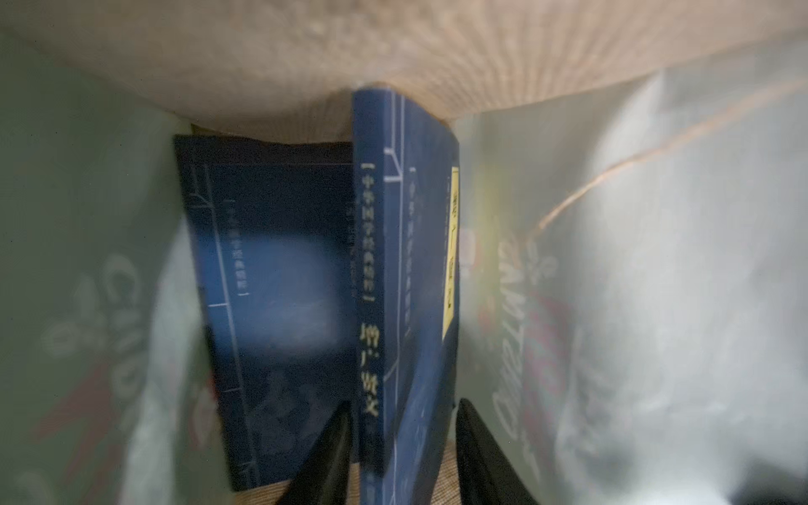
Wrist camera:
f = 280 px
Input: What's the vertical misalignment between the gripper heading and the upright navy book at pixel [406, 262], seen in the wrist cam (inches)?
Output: up 2.0 inches
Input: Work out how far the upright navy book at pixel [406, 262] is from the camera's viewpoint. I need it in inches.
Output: 3.1 inches
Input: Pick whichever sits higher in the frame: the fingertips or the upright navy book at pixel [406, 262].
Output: the upright navy book at pixel [406, 262]
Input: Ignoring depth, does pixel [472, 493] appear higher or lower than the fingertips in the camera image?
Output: lower
